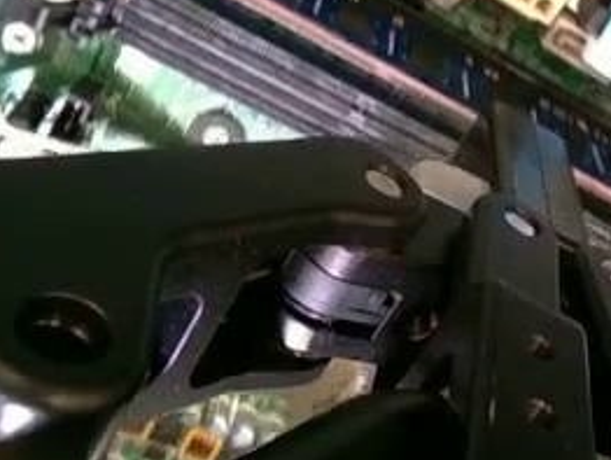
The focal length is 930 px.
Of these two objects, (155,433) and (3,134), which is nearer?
(3,134)

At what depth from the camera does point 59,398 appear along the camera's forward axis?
0.069 metres

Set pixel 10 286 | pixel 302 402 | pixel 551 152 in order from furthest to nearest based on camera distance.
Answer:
pixel 302 402 → pixel 551 152 → pixel 10 286

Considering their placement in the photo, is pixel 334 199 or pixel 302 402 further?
pixel 302 402

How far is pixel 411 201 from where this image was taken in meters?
0.112

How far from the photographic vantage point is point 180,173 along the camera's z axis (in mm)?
98

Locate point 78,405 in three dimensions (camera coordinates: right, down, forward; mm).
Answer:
(-16, 12, 69)

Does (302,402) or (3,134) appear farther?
(302,402)

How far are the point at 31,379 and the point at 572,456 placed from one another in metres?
0.043

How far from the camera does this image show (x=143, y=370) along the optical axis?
2.92 inches

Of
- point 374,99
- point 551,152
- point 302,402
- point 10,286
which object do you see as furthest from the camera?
point 302,402

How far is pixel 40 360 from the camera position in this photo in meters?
0.070

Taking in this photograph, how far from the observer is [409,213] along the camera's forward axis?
0.359ft

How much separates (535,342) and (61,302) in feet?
0.144

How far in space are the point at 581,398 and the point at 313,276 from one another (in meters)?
0.035

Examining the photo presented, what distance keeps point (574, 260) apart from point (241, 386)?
4.7 cm

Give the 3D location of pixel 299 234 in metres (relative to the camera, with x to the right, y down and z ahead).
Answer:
(0.000, 0.000, 0.100)

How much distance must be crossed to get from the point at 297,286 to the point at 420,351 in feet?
0.053

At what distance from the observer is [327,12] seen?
0.537 feet

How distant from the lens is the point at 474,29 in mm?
184

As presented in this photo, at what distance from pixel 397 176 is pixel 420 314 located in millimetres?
18

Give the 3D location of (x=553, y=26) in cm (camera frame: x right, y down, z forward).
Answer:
(4.9, -4.0, 17.6)

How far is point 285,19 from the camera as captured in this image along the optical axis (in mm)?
162
